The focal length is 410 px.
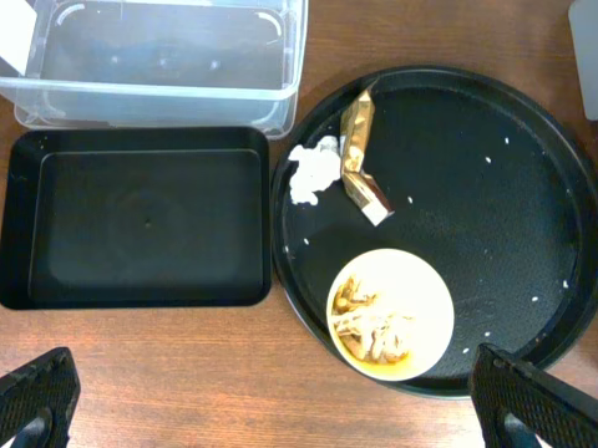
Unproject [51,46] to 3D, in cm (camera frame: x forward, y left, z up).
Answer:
(47.1, 30.0, 21.5)

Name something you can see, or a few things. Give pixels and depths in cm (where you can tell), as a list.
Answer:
- shallow black rectangular tray (132,218): 43.5 cm
- clear tub (165,50)
- white tissue (312,171): 43.8 cm
- yellow bowl (389,310): 42.0 cm

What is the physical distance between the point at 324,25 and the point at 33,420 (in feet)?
1.722

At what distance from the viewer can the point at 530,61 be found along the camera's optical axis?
0.516 m

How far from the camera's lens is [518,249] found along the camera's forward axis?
458 millimetres

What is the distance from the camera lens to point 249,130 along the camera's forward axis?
0.429 m

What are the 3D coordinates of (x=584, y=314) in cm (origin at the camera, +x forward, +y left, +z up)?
(43.6, -29.9, -9.5)

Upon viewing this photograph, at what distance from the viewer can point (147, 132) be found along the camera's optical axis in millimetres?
432

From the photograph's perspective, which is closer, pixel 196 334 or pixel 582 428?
pixel 582 428

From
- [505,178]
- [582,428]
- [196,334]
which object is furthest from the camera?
[505,178]

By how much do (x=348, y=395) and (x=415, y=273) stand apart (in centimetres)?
14.2

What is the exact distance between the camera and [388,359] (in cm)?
40.4

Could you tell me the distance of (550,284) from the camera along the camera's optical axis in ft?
1.482

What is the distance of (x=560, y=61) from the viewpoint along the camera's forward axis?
1.701 ft

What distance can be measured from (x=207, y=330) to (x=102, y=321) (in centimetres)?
11.1

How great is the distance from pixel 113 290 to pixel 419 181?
35.6cm

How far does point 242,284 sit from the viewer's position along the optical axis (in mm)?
429

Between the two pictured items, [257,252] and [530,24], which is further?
[530,24]
